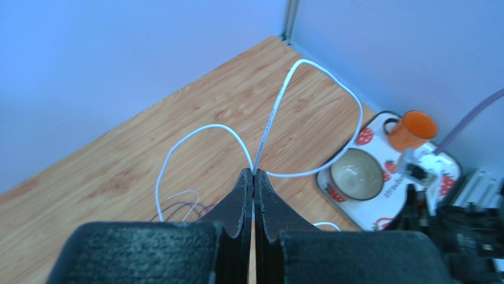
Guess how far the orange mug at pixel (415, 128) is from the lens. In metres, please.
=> 0.665 metres
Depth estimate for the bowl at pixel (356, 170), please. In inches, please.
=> 24.8 inches
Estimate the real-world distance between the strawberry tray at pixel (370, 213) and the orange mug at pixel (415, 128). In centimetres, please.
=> 25.7 centimetres
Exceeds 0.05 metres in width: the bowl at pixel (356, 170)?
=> yes
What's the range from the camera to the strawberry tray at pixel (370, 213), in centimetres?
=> 61.4 centimetres
